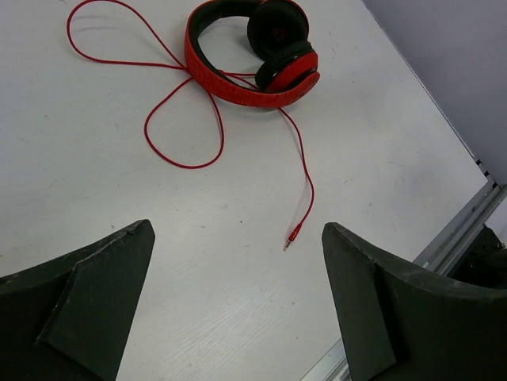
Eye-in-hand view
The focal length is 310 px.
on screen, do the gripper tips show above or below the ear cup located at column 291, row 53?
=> below
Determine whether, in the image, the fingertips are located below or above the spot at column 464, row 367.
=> above
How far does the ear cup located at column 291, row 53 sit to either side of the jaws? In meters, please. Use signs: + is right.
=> 0.059
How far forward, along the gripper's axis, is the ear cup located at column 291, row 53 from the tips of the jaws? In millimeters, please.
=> 306
